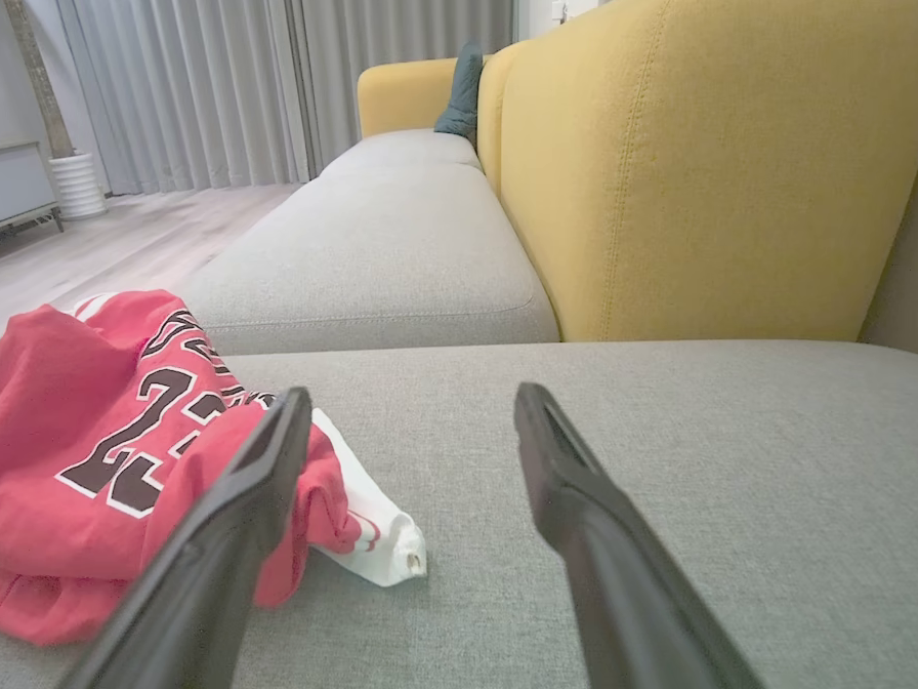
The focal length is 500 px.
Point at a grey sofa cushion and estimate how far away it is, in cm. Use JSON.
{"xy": [379, 265], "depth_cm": 70.9}
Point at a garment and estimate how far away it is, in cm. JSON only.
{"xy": [120, 418], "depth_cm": 27.7}
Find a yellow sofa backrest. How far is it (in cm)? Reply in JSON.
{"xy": [712, 118], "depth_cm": 44.5}
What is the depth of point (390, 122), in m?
2.66
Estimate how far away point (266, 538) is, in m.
0.08
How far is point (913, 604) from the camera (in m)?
0.21
